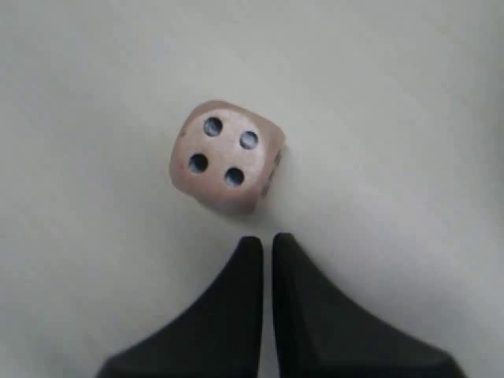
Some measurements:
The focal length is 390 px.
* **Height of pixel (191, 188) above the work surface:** 2.7 cm
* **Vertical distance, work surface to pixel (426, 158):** 0.0 cm
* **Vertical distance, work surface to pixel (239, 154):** 2.9 cm
